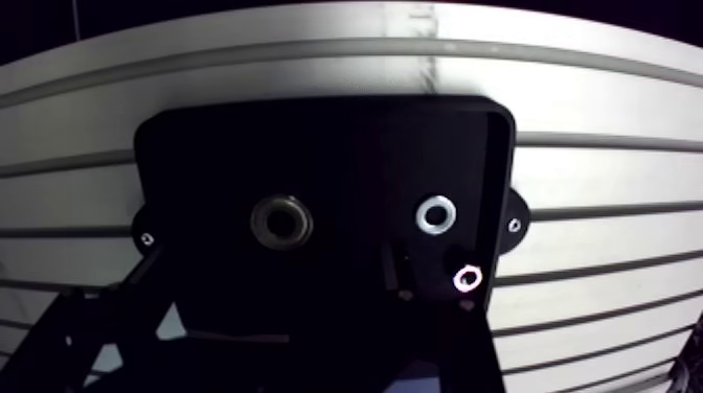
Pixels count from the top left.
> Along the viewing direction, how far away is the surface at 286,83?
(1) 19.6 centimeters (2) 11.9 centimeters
(1) 19.6 centimeters
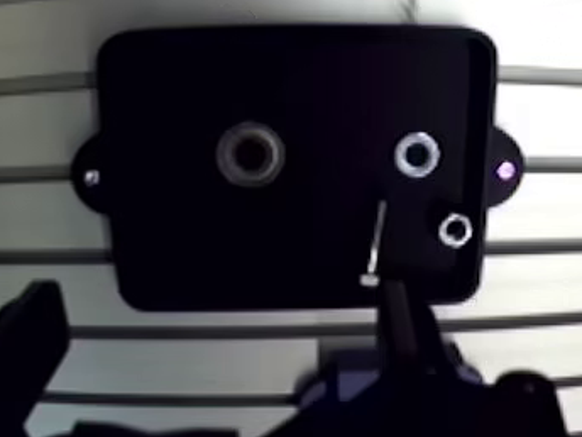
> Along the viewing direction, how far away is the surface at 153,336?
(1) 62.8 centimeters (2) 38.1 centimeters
(2) 38.1 centimeters
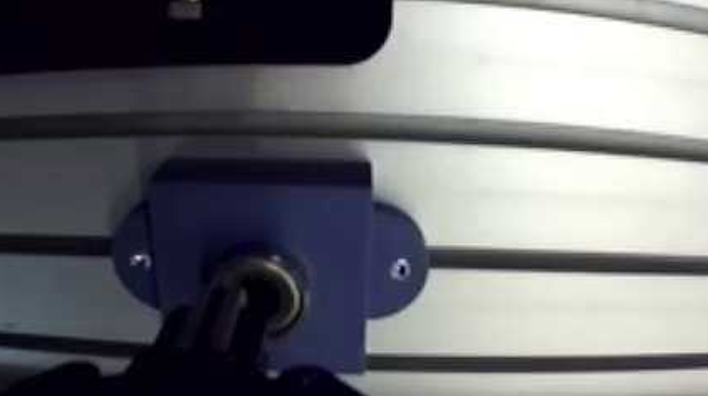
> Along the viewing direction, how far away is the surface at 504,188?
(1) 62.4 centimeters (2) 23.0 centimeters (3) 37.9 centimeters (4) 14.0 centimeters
(2) 23.0 centimeters
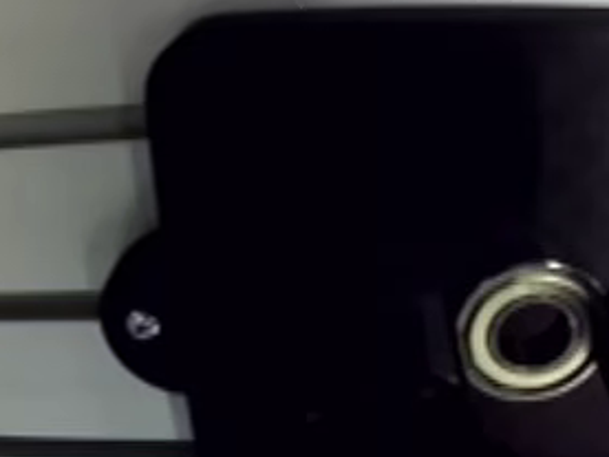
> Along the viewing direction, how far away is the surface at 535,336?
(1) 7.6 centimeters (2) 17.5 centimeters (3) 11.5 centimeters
(2) 17.5 centimeters
